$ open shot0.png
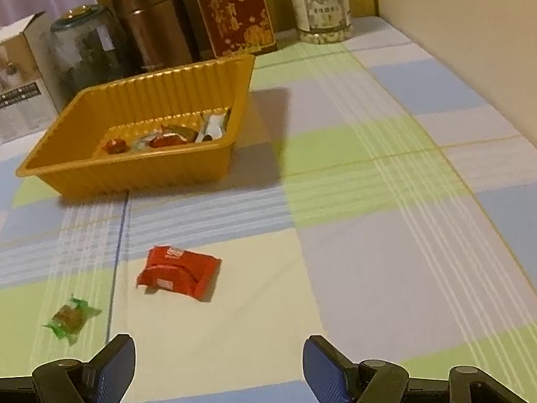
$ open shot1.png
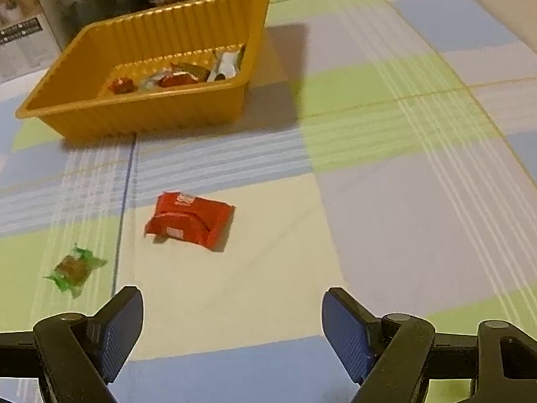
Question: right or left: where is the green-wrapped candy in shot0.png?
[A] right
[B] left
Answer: [B] left

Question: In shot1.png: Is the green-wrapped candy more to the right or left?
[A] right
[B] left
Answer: [B] left

